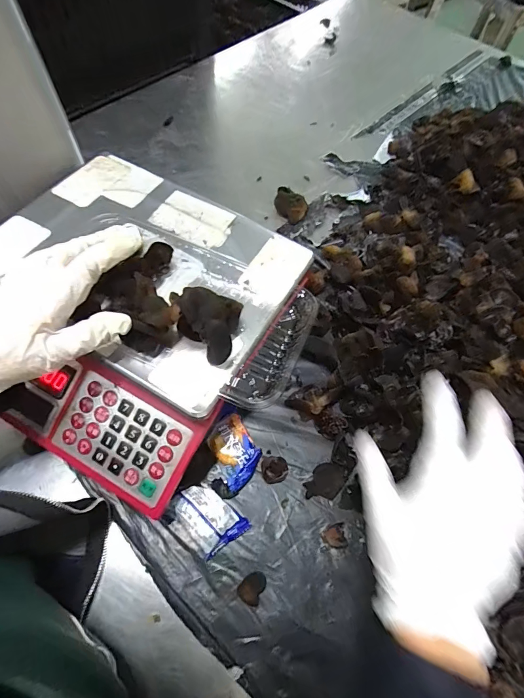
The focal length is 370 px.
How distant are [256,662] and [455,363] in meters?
0.347

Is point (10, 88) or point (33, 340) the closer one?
point (33, 340)

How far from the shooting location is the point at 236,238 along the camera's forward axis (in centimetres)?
40.6

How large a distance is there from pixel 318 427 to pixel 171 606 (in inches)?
8.68

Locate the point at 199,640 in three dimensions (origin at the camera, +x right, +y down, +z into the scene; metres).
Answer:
(-0.055, 0.255, 0.328)

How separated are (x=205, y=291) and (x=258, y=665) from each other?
0.324 meters

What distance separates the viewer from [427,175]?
0.583 m

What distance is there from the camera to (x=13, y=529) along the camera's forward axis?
267mm

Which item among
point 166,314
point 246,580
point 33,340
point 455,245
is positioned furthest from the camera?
point 455,245

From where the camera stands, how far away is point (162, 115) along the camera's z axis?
0.664 m

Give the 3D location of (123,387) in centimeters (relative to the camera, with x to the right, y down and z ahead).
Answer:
(-12.9, 3.6, 34.7)

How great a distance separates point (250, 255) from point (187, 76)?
0.561 meters

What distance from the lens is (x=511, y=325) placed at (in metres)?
0.407

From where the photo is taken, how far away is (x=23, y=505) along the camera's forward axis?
274mm

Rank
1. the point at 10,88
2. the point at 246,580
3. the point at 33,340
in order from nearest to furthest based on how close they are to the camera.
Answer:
the point at 33,340, the point at 246,580, the point at 10,88

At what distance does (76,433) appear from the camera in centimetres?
35.4

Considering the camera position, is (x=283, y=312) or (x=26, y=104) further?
(x=26, y=104)

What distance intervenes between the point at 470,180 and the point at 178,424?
0.559 metres

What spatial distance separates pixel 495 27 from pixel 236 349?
95.53 inches

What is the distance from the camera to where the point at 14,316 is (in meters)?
0.279

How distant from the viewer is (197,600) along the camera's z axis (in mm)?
339

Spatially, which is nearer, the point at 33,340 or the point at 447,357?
the point at 33,340

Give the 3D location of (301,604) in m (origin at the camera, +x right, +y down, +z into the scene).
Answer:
(0.036, 0.234, 0.342)
